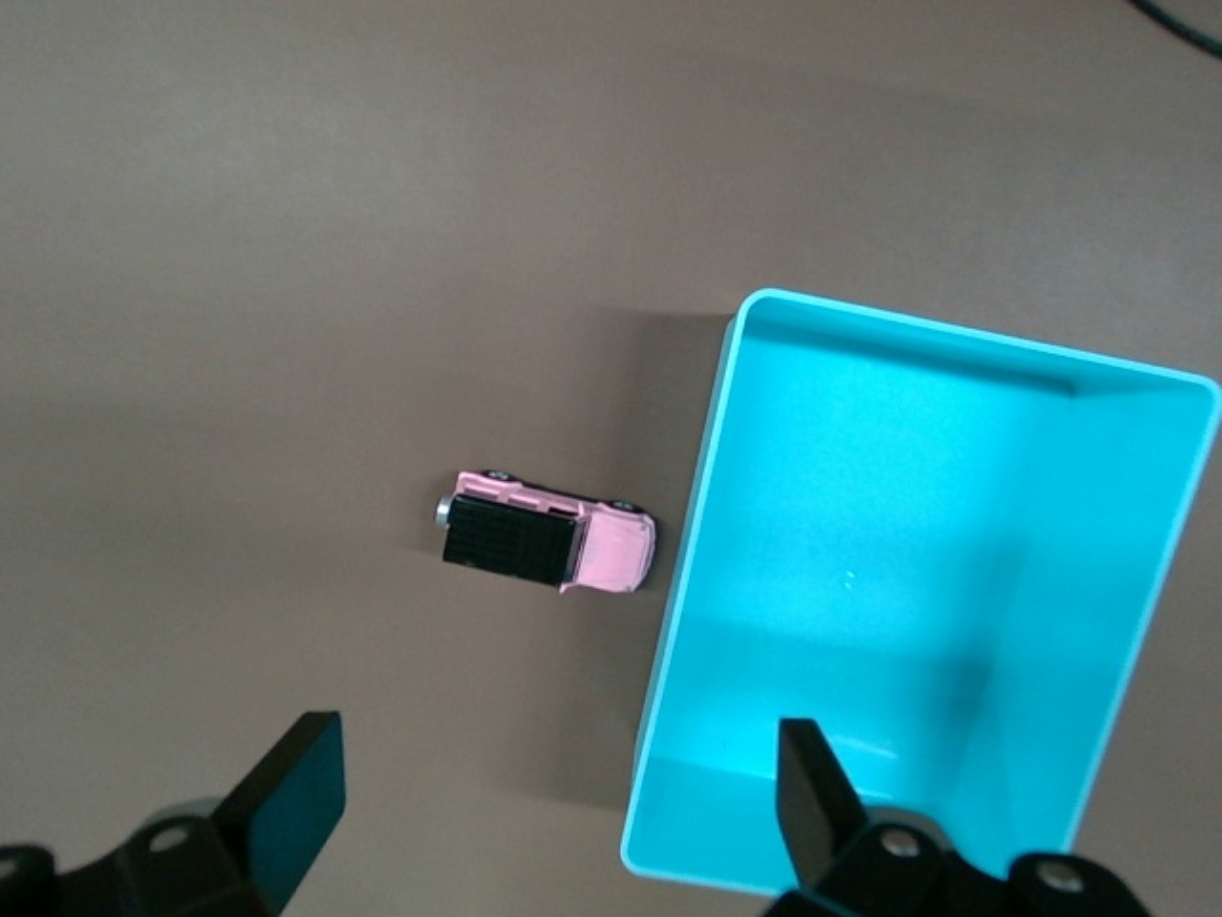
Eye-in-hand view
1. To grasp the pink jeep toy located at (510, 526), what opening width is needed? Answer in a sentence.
The pink jeep toy located at (510, 526) has a width of 4.9cm.
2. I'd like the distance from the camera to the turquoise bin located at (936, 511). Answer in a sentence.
The turquoise bin located at (936, 511) is at a depth of 41.4cm.
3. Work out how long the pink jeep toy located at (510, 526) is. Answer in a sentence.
At its longest, the pink jeep toy located at (510, 526) measures roughly 11.8cm.
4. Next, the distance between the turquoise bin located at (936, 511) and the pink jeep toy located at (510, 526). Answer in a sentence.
As the crow flies, the turquoise bin located at (936, 511) to the pink jeep toy located at (510, 526) is 23.7cm.
